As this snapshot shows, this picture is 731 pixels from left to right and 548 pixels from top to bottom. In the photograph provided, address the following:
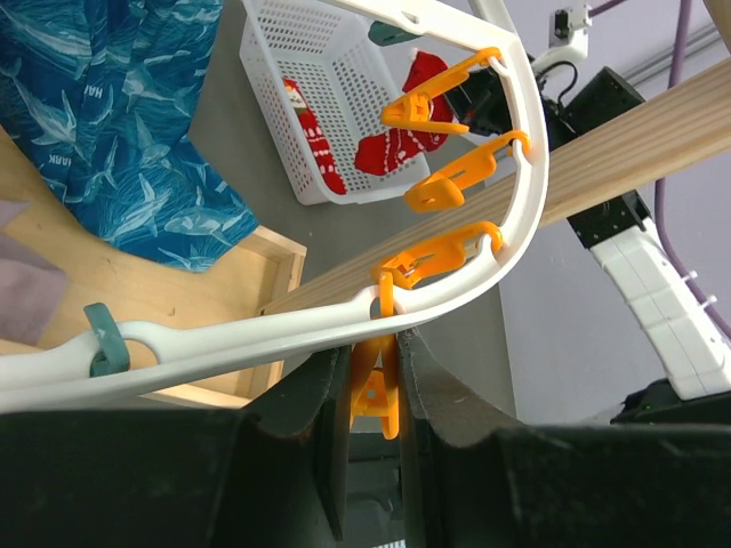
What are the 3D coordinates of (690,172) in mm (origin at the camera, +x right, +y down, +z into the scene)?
(602, -192, 832)

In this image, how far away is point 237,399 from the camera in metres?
0.51

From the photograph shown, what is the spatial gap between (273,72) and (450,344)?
0.57 m

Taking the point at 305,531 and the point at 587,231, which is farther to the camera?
the point at 587,231

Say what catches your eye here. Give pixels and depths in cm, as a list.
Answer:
- orange clip (378, 394): 13.7 cm

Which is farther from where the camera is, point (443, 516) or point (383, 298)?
point (383, 298)

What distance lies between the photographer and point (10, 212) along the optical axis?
446mm

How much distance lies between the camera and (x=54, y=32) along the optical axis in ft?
1.06

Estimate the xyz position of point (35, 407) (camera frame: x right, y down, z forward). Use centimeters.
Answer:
(-5.8, 2.3, 7.6)

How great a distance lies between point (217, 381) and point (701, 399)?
52.2cm

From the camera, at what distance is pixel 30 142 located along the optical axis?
0.40m

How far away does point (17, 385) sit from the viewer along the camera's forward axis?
80 mm

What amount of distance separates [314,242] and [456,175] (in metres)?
0.51

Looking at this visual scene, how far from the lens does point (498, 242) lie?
0.16m

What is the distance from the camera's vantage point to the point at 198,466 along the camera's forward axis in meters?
0.03

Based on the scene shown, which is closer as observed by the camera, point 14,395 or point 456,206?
point 14,395

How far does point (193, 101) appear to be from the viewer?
0.53 m

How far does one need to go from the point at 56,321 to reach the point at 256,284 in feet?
0.77
